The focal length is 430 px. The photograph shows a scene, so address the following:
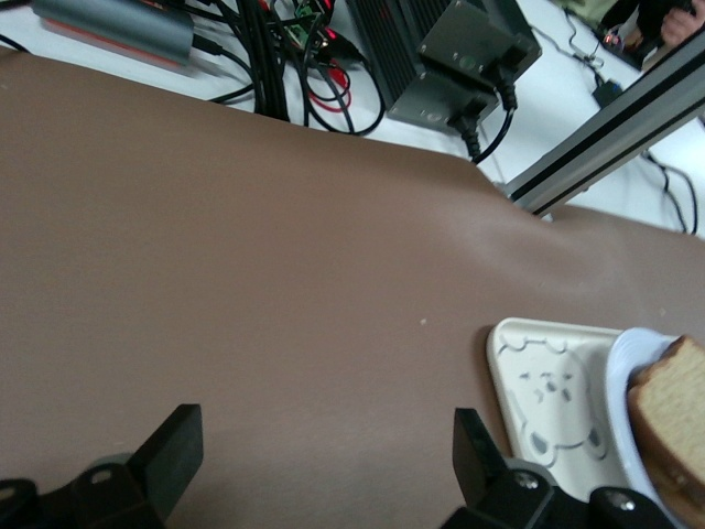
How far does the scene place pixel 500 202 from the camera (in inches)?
17.29

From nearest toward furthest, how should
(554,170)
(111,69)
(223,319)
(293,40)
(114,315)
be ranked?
(114,315)
(223,319)
(111,69)
(293,40)
(554,170)

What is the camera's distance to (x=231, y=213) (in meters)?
0.277

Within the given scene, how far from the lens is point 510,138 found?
56.8 centimetres

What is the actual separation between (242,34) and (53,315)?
243mm

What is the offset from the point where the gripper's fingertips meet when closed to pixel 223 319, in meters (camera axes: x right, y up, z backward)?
(-0.065, 0.034, -0.076)

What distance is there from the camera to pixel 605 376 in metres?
0.339

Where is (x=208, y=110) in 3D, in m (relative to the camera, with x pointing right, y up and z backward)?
(-0.107, 0.115, -0.308)

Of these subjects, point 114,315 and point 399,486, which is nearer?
point 114,315

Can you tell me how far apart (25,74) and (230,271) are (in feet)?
0.545

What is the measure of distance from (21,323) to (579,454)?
37.7 cm

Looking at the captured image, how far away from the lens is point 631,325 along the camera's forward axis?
1.567 ft

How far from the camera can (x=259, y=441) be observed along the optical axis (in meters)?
0.219

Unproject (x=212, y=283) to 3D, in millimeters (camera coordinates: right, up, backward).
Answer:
(-83, -8, -247)

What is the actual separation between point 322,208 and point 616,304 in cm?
37.0

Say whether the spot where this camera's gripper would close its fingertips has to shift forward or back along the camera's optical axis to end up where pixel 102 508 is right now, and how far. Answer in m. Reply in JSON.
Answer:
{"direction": "back", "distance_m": 0.068}

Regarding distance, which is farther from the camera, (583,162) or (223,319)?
(583,162)

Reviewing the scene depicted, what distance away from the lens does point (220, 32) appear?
0.368m

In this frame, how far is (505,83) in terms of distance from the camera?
0.412m

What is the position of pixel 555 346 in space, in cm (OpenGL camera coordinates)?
(18.0, -7.0, -38.3)

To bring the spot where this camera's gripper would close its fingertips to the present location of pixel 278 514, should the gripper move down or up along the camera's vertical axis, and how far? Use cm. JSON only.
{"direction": "down", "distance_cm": 5.7}

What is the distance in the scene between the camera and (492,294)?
0.376m

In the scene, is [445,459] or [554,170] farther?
[554,170]

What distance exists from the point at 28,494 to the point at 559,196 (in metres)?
0.455

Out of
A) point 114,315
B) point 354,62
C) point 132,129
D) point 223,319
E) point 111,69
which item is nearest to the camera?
point 114,315

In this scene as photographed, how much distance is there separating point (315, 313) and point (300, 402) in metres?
0.058

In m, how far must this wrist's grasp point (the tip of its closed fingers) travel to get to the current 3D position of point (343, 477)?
0.085
